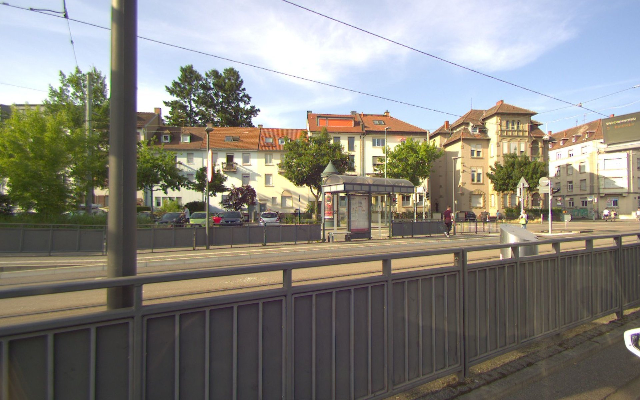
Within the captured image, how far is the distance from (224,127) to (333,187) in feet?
136

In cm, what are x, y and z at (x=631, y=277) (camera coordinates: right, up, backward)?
(394, -92, -418)

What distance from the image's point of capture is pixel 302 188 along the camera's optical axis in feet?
160

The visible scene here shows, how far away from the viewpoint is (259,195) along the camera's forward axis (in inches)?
1892

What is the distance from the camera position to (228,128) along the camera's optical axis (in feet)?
168

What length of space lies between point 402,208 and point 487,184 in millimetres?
15084

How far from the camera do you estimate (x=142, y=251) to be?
1138 cm

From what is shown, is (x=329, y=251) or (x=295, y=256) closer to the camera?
(x=295, y=256)

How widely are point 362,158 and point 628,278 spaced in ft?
151

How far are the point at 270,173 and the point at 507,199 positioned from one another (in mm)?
36203

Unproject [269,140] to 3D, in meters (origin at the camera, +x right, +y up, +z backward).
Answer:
(-7.95, 8.85, -49.17)

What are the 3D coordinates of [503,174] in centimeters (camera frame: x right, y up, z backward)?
(2319, 349, -4203)

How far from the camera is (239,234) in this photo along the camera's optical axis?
13.5m

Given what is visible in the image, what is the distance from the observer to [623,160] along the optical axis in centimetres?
5977

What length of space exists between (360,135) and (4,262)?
45.3 metres

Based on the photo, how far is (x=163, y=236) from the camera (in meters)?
12.1

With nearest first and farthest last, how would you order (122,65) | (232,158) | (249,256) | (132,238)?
(122,65), (249,256), (132,238), (232,158)

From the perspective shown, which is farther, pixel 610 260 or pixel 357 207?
pixel 357 207

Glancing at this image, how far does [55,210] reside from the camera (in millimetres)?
19192

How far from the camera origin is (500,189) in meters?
45.3

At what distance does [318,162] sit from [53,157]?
23207mm

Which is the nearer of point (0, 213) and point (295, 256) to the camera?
point (295, 256)

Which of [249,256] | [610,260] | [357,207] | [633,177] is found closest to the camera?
[610,260]
